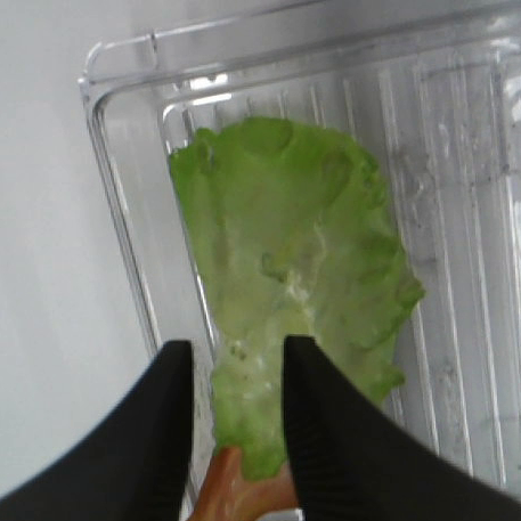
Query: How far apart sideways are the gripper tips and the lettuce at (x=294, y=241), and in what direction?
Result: I'd say 1.8 cm right.
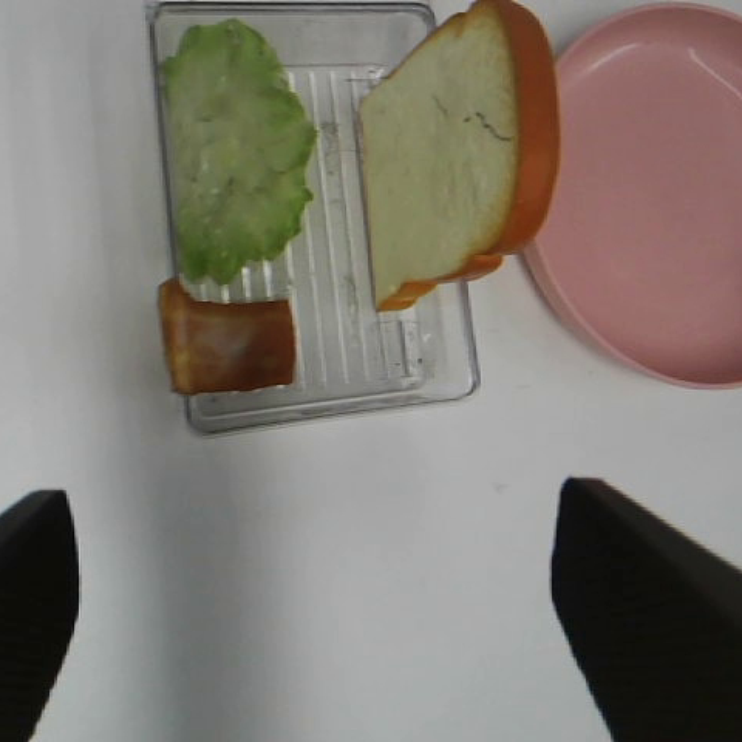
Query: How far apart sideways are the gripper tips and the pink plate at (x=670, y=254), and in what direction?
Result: I'd say 20.3 cm right.
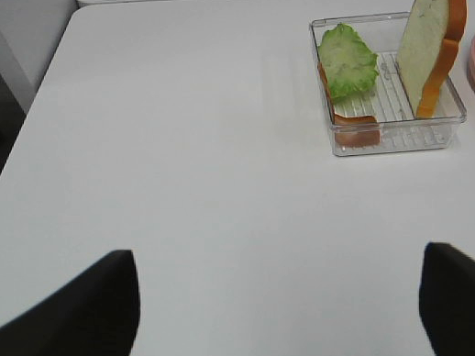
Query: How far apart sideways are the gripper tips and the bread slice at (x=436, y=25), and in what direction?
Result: I'd say 16.3 cm right.
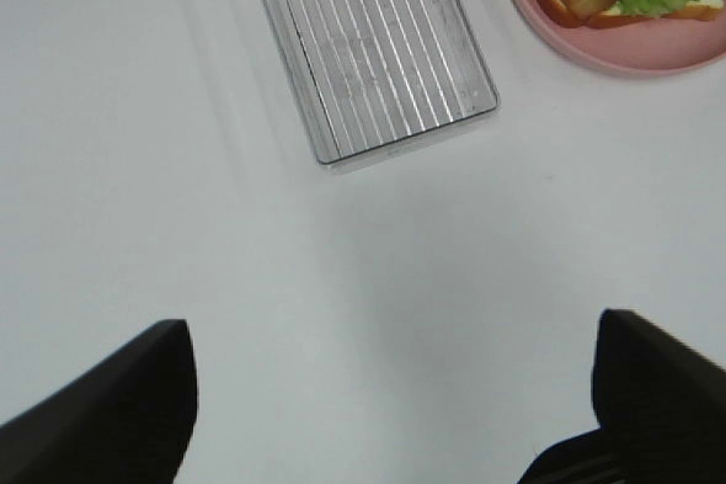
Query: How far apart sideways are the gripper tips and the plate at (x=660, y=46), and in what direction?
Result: I'd say 20.9 cm right.
